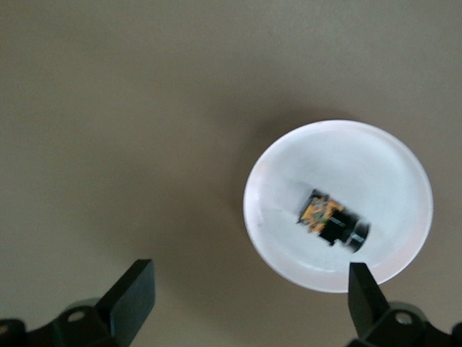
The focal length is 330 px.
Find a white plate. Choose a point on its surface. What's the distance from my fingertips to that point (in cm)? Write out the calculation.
Where the fingertips would meet: at (254, 270), depth ~ 16.4 cm
White plate: at (349, 160), depth ~ 33.1 cm
Ahead = object depth - fingertip depth = 33.1 - 16.4 = 16.7 cm
Right of the fingertips ~ 8.3 cm
Down from the fingertips ~ -4.9 cm
Straight-line distance = sqrt(ahead**2 + right**2 + down**2) = sqrt(16.7**2 + 8.3**2 + (-4.9)**2) = 19.3 cm
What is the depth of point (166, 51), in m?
0.33
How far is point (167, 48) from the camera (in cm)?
33.1
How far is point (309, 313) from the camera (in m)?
0.39
